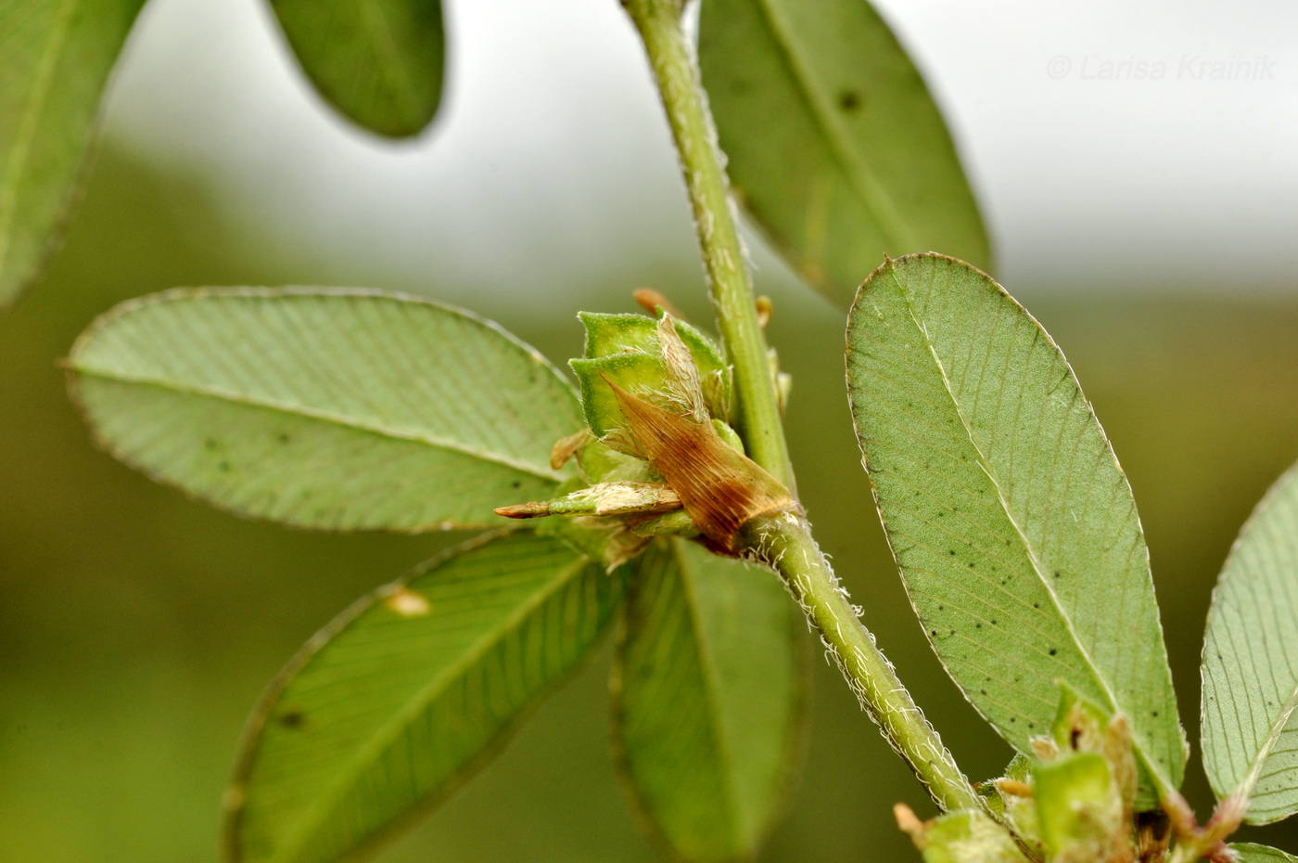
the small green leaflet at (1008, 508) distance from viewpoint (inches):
1
